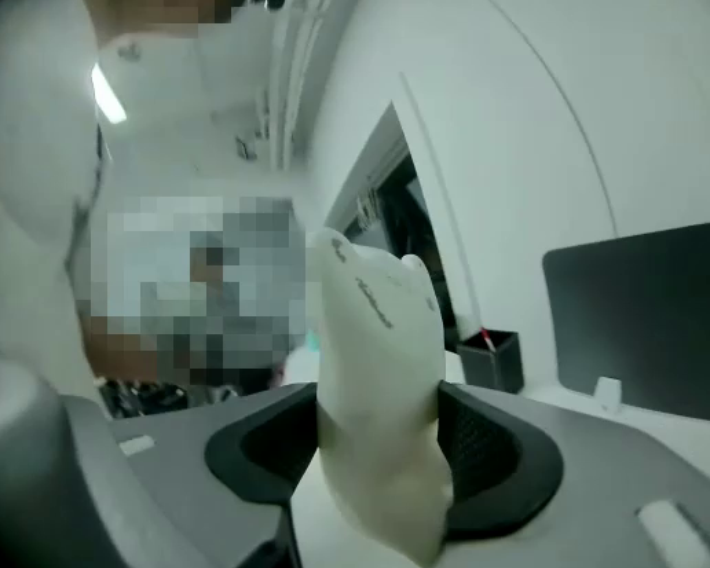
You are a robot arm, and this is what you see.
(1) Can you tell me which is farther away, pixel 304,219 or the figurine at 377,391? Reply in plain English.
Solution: Pixel 304,219 is the farther one.
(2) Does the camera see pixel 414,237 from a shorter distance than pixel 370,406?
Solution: no
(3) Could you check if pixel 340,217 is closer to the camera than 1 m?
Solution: no
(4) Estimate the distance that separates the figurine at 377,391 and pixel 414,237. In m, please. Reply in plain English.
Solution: Best guess: 1.5 m.
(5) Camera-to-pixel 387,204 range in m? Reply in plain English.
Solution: 1.5 m, roughly.
